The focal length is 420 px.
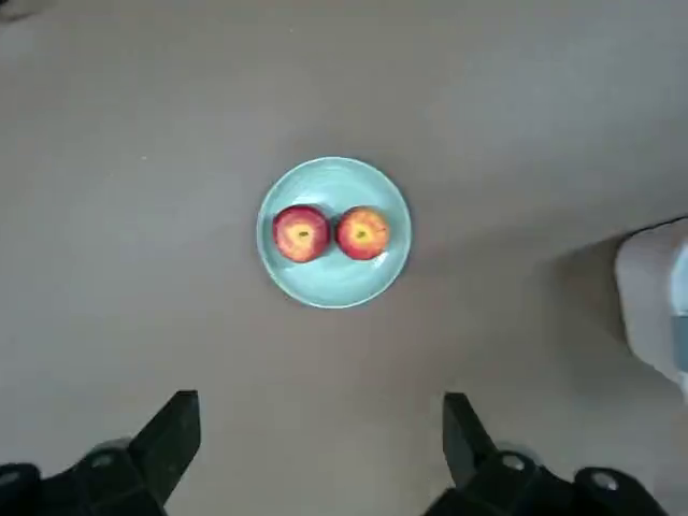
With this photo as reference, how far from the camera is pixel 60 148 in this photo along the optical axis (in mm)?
552

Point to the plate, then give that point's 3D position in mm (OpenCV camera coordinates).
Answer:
[335,284], at (-14, 28, 572)

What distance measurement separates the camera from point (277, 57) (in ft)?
1.771

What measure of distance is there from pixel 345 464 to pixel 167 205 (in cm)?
45.7

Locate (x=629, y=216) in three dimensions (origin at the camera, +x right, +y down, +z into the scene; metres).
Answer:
(0.396, -0.066, 0.577)

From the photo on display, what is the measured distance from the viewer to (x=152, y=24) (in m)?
0.532

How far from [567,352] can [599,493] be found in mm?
592

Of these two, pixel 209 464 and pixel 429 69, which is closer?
pixel 429 69

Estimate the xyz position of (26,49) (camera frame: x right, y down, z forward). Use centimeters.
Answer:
(-41.1, -27.6, 53.4)

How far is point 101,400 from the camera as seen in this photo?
605mm

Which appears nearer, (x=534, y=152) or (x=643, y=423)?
(x=534, y=152)

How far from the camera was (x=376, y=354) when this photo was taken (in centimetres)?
60.2

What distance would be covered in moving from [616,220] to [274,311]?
0.495 metres

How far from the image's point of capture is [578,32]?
541 mm

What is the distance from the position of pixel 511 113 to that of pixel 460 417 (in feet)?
1.755

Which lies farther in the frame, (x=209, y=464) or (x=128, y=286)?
(x=209, y=464)

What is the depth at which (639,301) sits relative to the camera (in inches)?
20.28

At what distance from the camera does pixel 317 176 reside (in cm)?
54.9
